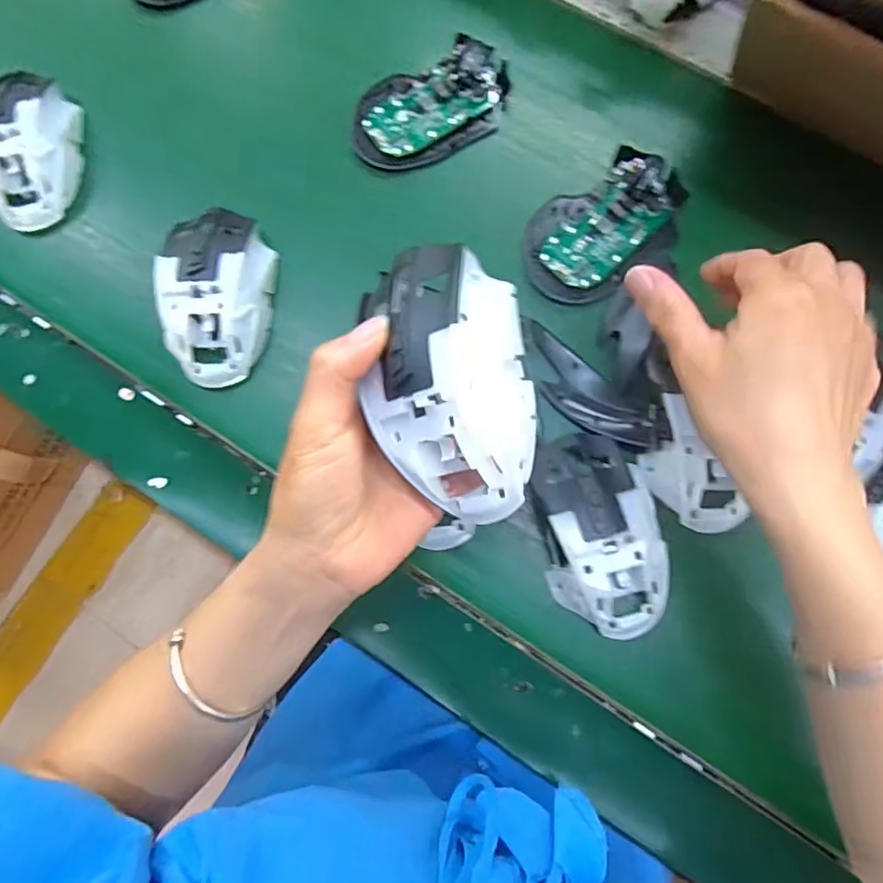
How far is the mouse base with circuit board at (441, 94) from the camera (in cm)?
40.2
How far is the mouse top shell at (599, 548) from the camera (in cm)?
32.8
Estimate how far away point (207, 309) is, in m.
0.351
